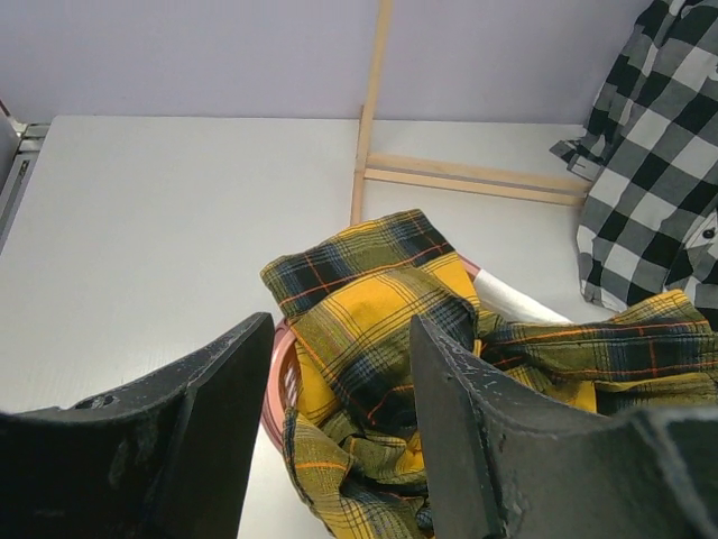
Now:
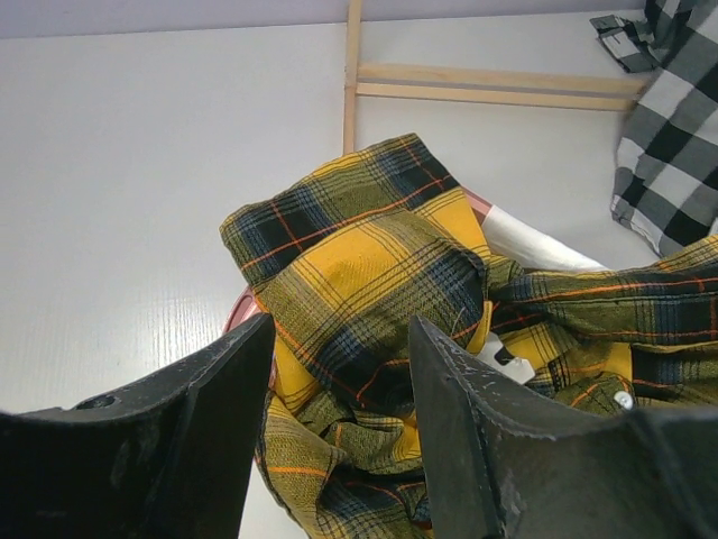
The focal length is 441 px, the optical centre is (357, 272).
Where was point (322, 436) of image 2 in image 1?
[340, 445]
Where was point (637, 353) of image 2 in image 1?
[600, 392]
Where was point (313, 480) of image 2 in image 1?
[336, 472]
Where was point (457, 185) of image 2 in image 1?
[452, 250]
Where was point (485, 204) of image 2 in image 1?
[475, 268]
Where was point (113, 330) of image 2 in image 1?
[137, 367]
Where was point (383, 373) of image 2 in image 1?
[390, 397]
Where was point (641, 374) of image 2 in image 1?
[603, 410]
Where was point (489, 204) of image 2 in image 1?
[478, 268]
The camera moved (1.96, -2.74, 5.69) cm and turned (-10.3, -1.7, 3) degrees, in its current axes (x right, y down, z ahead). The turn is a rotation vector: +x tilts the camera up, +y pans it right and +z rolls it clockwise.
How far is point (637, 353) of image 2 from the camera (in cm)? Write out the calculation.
Same point in image 1: (600, 392)
Lens distortion: small
Without the rotation = (600, 392) rotated by (10.3, 1.7, -3) degrees = (614, 298)
Disparity in y = 298 − 353 = -55 px
Pixels from centre = 298 − 272 = 26 px
Depth = (focal length × move down − pixels from centre × move ahead) / disparity = (441 × (-2.74) − 26 × 5.69) / (-55) = (-1208.34 − 147.94) / (-55) = -1356.28 / (-55) = 24.7 cm
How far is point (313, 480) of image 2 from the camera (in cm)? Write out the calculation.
Same point in image 1: (336, 472)
Lens distortion: small
Without the rotation = (336, 472) rotated by (10.3, 1.7, -3) degrees = (358, 383)
Disparity in y = 383 − 480 = -97 px
Pixels from centre = 383 − 272 = 111 px
Depth = (focal length × move down − pixels from centre × move ahead) / disparity = (441 × (-2.74) − 111 × 5.69) / (-97) = (-1208.34 − 631.59) / (-97) = -1839.93 / (-97) = 19.0 cm
